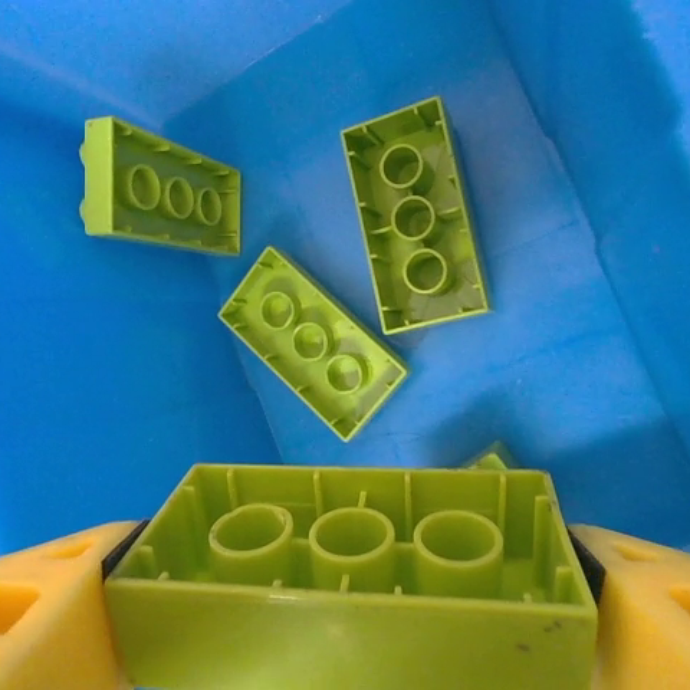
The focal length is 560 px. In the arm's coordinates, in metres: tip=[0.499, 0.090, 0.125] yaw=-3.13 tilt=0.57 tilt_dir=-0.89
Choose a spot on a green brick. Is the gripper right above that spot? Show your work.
Green brick: pixel (155, 193)
Spot straight below the gripper: (357, 551)
Offset right in the image ≈ -0.083 m
Offset up in the image ≈ 0.078 m
Image right, in the arm's axes = (cos(yaw), sin(yaw)) = (cos(-3.13), sin(-3.13)) = (-1.000, -0.012)
Image up, in the arm's axes = (-sin(yaw), cos(yaw)) = (0.012, -1.000)
Move = offset right * image right + offset up * image up = -0.083 * (-1.000, -0.012) + 0.078 * (0.012, -1.000) = (0.084, -0.077) m
Target = tip + move = (0.499, 0.090) + (0.084, -0.077) = (0.583, 0.013) m
Length of the move = sqrt(0.084^2 + (-0.077)^2) = 0.114 m
Lined up (within 0.02 m)? 0.114 >= 0.02, so no
